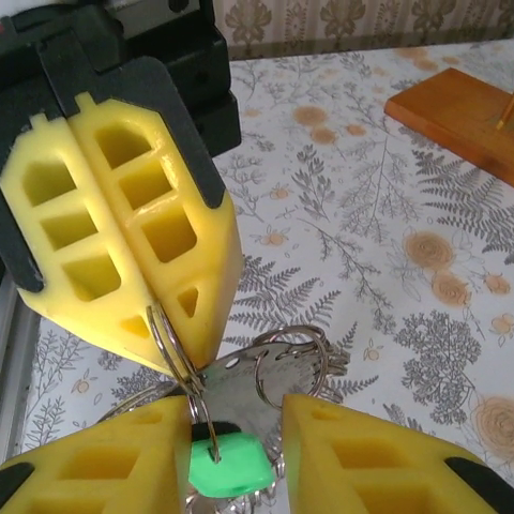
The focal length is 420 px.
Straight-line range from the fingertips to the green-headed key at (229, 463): 0.6 in.
